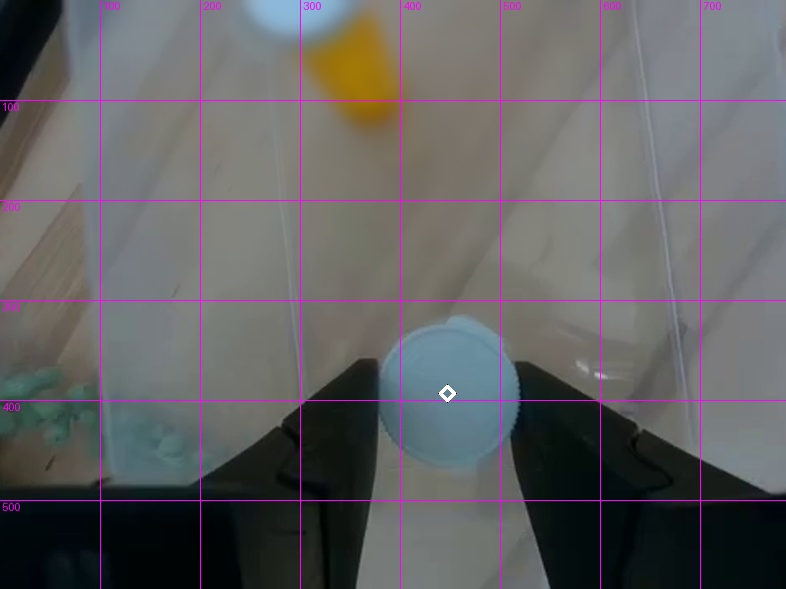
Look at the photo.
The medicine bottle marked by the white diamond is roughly 25 mm across.
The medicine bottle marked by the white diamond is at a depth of 91 mm.
